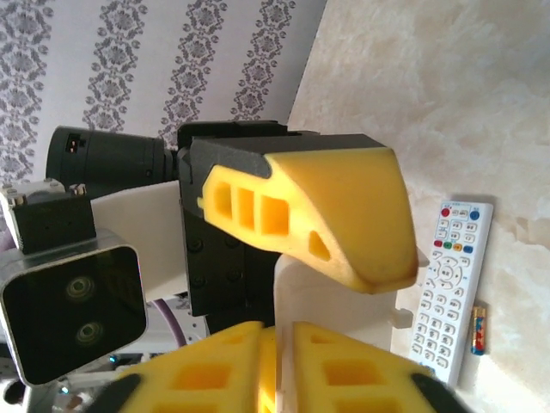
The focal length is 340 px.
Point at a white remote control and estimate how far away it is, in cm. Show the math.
Position in the image: (443, 316)
Endpoints: (423, 285), (474, 295)
Span in the image = sqrt((474 - 423)**2 + (295 - 285)**2) = 52 px
Real span ~ 4.8 cm
Distance = focal length * real span / span in the image = 340 * 4.8 / 52 = 31.4 cm
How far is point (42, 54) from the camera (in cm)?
55.9
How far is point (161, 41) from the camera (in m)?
0.62
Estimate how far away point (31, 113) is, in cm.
58.1
